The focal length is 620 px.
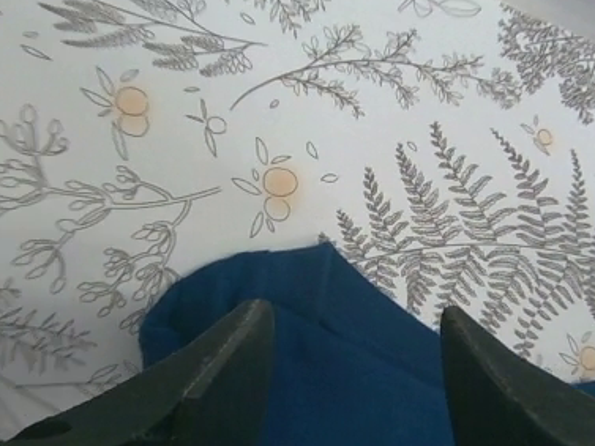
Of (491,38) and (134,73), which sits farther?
(491,38)

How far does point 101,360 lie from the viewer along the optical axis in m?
0.203

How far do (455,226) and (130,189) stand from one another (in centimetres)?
12.5

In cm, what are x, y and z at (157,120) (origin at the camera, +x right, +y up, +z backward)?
(-4.8, 3.5, -22.0)

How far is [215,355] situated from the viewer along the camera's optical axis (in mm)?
108

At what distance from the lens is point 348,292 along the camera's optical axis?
228 mm

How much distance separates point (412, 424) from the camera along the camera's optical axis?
22.7cm

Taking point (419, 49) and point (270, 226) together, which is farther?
point (419, 49)

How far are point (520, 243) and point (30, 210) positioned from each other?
0.187m

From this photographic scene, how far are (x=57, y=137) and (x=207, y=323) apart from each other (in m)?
0.078

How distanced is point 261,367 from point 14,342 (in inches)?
3.84

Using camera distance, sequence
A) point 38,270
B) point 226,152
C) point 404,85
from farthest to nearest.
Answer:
point 404,85, point 226,152, point 38,270

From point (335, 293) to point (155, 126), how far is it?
0.282ft

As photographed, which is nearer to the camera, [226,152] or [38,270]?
[38,270]

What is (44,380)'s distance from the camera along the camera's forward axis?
0.648 ft

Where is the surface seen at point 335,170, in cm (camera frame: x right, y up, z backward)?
(1.5, 2.0, -23.7)

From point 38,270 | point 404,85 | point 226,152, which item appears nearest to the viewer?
point 38,270

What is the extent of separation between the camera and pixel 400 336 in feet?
0.755

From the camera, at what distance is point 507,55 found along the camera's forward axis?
269mm

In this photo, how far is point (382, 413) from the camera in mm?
225

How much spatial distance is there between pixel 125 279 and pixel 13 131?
0.059 metres

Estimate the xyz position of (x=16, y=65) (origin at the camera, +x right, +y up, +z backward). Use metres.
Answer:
(-0.090, 0.051, -0.210)

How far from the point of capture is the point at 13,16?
0.698ft
